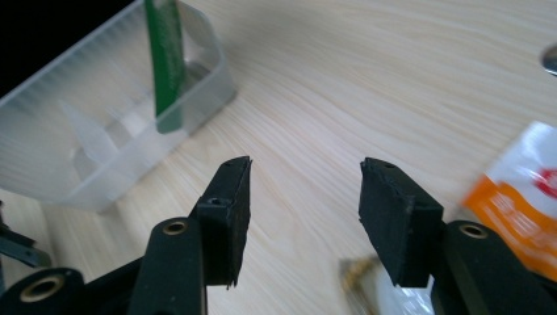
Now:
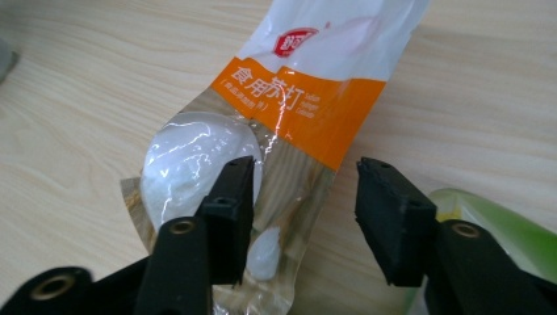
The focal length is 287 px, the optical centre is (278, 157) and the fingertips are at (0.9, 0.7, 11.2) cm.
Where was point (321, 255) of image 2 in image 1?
out of view
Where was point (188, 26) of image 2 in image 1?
[413, 116]
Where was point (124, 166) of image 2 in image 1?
[332, 240]
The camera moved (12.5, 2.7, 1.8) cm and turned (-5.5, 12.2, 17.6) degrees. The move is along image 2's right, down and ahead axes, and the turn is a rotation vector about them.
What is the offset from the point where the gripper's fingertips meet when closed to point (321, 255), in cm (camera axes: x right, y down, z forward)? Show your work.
Match in image 1: out of view, so can't triangulate
Estimated depth ≈ 15.8 cm
Right of the camera = (x - centre x) * depth / focal length = (321 - 278) * 15.8 / 287 = 2.4 cm
Down from the camera = (y - centre y) * depth / focal length = (255 - 157) * 15.8 / 287 = 5.4 cm
Offset = (right, down, depth) - fingertips = (2.4, 5.4, 15.8) - (0.9, 0.7, 11.2) = (1.5, 4.7, 4.6) cm
Between the fingers? no
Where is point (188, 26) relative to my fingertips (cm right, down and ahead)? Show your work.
Match in image 1: (413, 116)
Lens distortion: small
With the camera's turn undone = (413, 116) rotated by (5.5, -12.2, -17.6) degrees = (326, 63)
Disparity in x = 326 - 188 = 138 px
Pixels from centre = 326 - 278 = 48 px
Depth = (focal length * move right - pixels from centre * move ahead) / disparity = (287 * 12.5 - 48 * 1.8) / 138 = (3587.5 - 86.4) / 138 = 3501.1 / 138 = 25.4 cm
Right of the camera = (x - centre x) * depth / focal length = (188 - 278) * 25.4 / 287 = -8.0 cm
Down from the camera = (y - centre y) * depth / focal length = (26 - 157) * 25.4 / 287 = -11.6 cm
Offset = (right, down, depth) - fingertips = (-8.0, -11.6, 25.4) - (0.9, 0.7, 11.2) = (-8.9, -12.3, 14.2) cm
Between the fingers? no
